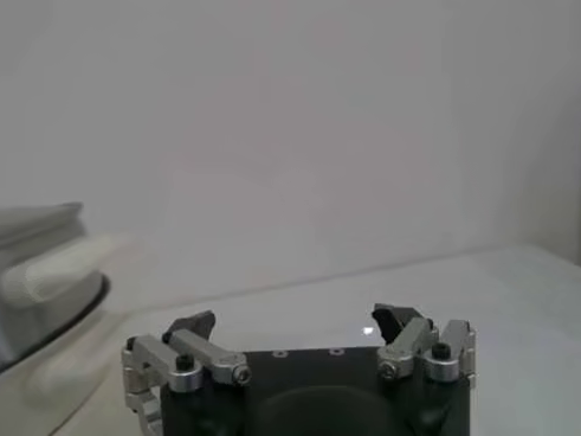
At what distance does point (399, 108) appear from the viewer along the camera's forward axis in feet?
1.795

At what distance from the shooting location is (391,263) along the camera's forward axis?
613 mm

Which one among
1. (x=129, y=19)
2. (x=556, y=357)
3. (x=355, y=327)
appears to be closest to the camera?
(x=556, y=357)

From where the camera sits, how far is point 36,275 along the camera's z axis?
216 mm

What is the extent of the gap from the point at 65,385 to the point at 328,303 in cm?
37.1

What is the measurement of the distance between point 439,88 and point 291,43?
0.209 meters

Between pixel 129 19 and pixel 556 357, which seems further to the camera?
pixel 129 19

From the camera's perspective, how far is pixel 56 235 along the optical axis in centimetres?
26.9

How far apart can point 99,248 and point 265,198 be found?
0.347 metres

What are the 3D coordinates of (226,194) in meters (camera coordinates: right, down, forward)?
(-0.099, -0.035, 0.599)

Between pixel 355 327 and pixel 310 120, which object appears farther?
pixel 310 120

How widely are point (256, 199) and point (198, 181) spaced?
0.308ft

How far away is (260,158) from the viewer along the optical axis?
57.9 centimetres

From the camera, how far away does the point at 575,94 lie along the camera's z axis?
1.732ft

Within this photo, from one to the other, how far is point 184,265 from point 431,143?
42.1 cm

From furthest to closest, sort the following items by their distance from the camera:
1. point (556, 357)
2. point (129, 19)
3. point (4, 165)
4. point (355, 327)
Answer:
point (4, 165), point (129, 19), point (355, 327), point (556, 357)

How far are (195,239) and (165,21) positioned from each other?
12.53 inches

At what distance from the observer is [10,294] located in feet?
0.703

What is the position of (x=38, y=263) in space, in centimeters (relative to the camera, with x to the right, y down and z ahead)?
(-15.2, 2.7, 22.6)

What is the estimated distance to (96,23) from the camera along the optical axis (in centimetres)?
54.7

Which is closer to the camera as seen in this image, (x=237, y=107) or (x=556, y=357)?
(x=556, y=357)

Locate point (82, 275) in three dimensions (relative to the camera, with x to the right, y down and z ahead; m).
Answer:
(-0.129, 0.035, 0.234)

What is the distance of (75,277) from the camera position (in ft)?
0.752
